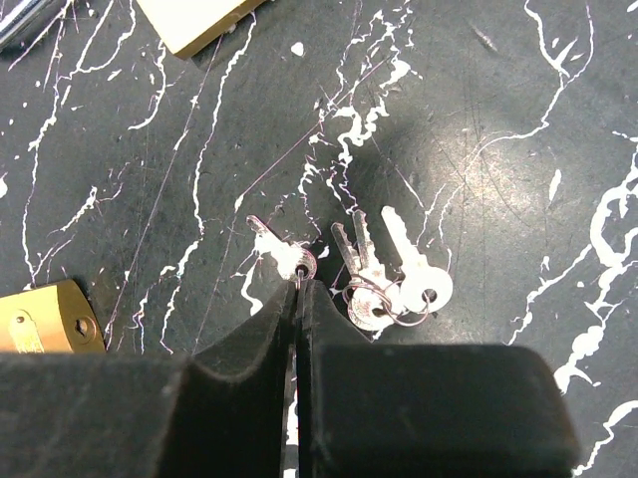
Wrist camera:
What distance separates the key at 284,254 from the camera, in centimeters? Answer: Approximately 15.7 centimeters.
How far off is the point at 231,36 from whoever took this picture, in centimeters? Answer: 14.3 centimeters.
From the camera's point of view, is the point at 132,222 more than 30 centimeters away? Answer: no
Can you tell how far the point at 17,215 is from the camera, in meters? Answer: 0.176 meters or so.
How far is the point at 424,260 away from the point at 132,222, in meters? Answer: Roughly 0.122 meters in a straight line.
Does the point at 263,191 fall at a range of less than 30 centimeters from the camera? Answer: yes
